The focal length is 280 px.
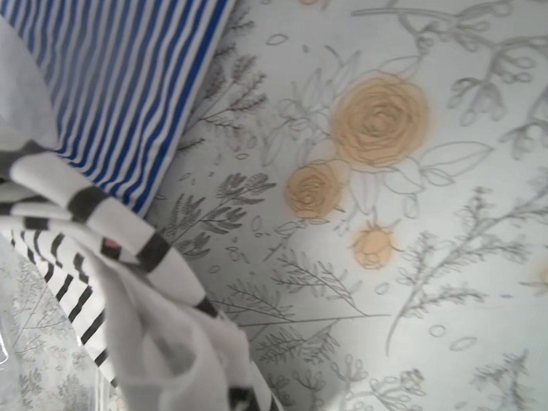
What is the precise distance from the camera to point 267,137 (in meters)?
0.151

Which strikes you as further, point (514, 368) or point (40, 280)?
point (40, 280)

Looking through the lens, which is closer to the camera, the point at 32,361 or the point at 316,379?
the point at 316,379

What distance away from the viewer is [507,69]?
132 mm

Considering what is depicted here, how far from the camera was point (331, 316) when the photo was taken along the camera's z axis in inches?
6.35

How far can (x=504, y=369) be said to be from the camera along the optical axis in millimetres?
150

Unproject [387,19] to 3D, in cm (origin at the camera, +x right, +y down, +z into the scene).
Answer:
(4.7, -7.5, 13.5)

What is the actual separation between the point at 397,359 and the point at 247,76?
0.525 ft

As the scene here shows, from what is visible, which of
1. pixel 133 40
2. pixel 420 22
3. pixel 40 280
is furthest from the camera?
pixel 40 280

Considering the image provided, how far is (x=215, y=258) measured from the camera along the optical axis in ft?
0.551

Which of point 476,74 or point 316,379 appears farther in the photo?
point 316,379

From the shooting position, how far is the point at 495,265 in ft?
0.473

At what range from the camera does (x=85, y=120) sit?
0.168 m

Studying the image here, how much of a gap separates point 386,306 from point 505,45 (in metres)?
0.115

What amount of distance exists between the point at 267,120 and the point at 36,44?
0.169 metres

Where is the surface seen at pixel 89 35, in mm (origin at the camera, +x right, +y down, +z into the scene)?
(-116, -100, 159)

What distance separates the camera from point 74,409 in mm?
219

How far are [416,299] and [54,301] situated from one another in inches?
10.29

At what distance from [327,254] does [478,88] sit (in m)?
0.091

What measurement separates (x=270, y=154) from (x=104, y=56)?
12.0 centimetres

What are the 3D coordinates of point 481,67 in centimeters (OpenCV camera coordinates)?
(8.2, -5.2, 13.3)

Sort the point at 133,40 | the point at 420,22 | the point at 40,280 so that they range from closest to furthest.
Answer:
the point at 420,22
the point at 133,40
the point at 40,280

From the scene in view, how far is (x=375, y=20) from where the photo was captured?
0.136 meters
